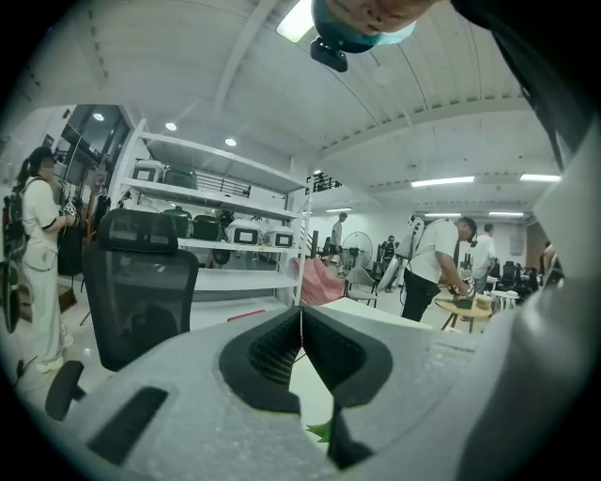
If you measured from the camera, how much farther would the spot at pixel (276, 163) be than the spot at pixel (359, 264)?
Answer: 126 cm
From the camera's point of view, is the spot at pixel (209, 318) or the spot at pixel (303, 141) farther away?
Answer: the spot at pixel (303, 141)
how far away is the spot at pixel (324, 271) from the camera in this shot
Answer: 241 cm
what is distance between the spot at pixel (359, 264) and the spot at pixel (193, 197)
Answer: 297 cm
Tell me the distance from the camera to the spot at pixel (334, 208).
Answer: 607 cm
